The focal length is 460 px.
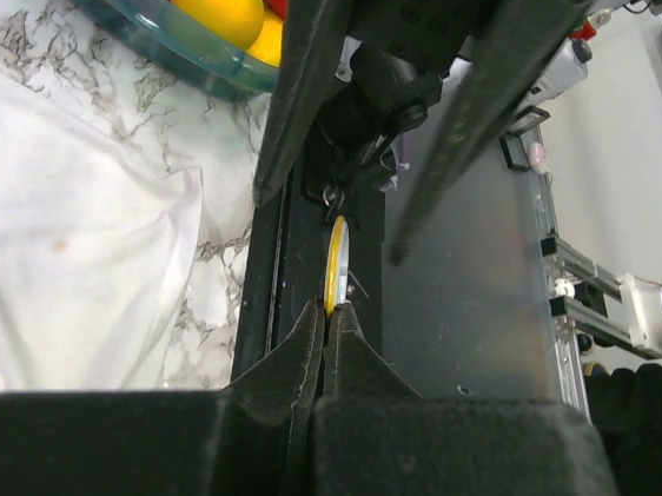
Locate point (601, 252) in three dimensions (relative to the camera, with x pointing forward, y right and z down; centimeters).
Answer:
(205.9, 124.5, 2.2)

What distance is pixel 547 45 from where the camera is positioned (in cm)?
10.6

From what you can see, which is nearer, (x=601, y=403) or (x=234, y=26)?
(x=234, y=26)

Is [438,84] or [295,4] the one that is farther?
[438,84]

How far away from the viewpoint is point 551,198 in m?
0.890

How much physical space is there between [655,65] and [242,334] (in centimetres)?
251.8

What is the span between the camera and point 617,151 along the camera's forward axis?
211.7cm

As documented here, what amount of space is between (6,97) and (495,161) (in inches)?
26.65

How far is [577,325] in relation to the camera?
0.755m

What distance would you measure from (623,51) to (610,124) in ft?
1.279

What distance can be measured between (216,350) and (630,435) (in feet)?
3.067

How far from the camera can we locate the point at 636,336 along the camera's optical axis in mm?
869

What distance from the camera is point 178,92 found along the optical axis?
0.412 meters

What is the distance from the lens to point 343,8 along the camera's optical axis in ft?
0.413

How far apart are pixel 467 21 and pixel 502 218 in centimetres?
62.5

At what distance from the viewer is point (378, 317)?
478mm

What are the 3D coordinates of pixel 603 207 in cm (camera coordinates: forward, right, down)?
(210.3, 128.2, -18.8)

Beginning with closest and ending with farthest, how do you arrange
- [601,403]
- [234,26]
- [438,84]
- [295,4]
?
[295,4] < [234,26] < [438,84] < [601,403]

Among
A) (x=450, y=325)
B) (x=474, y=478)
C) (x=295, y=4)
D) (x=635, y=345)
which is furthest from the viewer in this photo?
(x=635, y=345)

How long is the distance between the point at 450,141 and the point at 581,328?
2.563 feet

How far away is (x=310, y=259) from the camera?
1.469ft

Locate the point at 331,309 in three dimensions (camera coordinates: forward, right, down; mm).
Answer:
(134, 0, 18)

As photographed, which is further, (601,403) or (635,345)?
(601,403)
